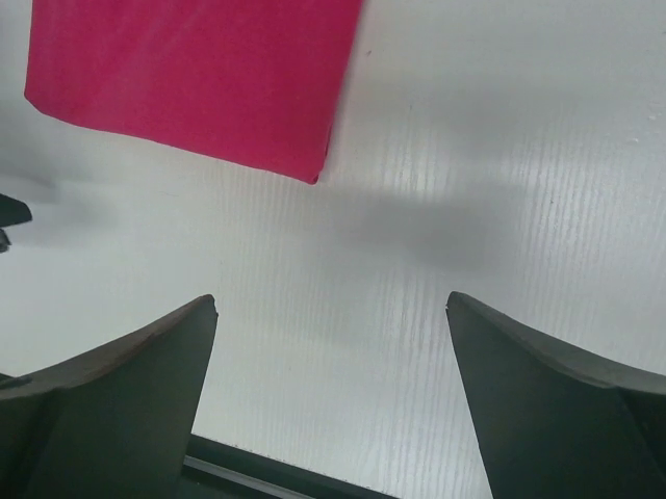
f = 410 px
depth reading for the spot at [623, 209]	191 millimeters
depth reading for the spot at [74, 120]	267 millimeters
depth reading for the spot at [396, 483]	255 millimeters
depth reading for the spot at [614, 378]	69 millimeters
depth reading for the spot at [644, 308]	196 millimeters
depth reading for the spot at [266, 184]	241 millimeters
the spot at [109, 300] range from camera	297 millimeters
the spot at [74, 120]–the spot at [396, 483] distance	317 millimeters
